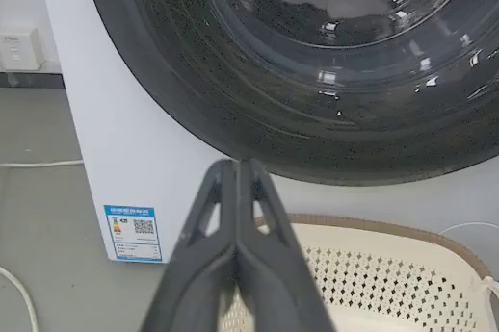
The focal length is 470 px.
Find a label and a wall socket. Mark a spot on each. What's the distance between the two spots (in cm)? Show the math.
Label: pixel (133, 220), depth ≈ 64.2 cm
Wall socket: pixel (17, 42), depth ≈ 111.2 cm
Offset in the image plane ≈ 51.6 cm
Depth offset = 111.2 − 64.2 = 47.0 cm
Total distance = √(offset in the image plane² + depth offset²) = √(51.6² + 47.0²) = 69.8 cm
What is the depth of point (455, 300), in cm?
56.4
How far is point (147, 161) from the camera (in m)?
0.577
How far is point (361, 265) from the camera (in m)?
0.614
